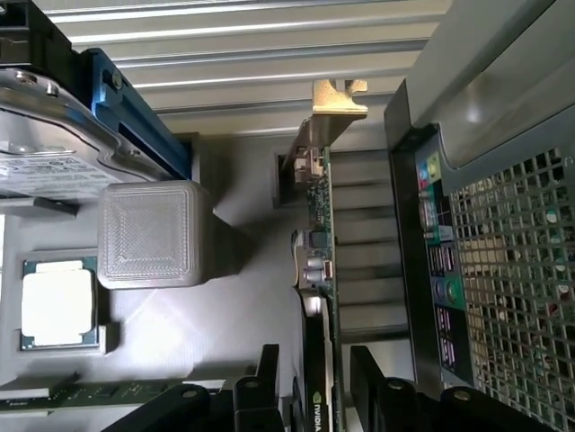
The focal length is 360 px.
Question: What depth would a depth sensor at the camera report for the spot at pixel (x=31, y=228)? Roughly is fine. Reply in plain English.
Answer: Somewhere near 233 millimeters.

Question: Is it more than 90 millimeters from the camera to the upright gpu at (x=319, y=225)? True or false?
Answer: True.

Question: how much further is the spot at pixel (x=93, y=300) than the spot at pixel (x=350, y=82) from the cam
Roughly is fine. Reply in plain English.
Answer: About 98 millimeters.

